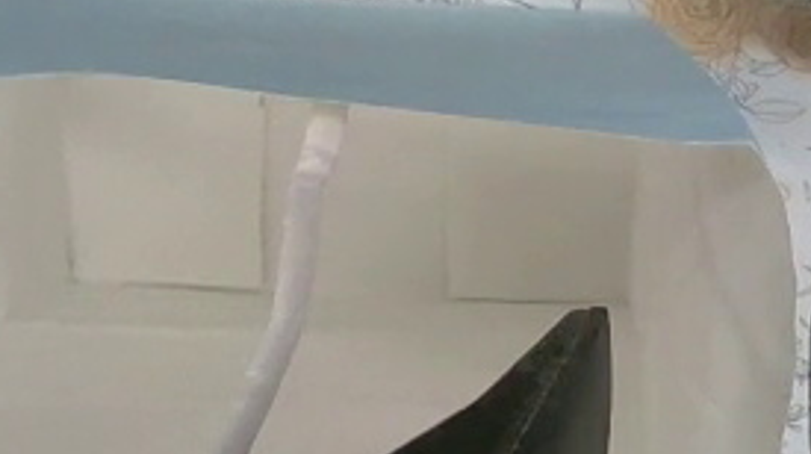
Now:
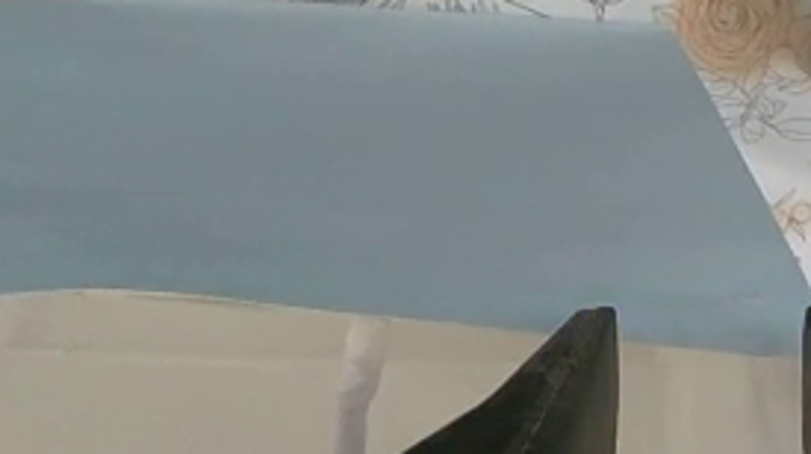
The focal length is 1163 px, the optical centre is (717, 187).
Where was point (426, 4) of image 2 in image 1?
out of view
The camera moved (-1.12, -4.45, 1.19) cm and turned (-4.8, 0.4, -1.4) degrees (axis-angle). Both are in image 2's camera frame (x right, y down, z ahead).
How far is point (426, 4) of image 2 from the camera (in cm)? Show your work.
In image 1: out of view, so can't triangulate
Depth by eye ≈ 40.2 cm
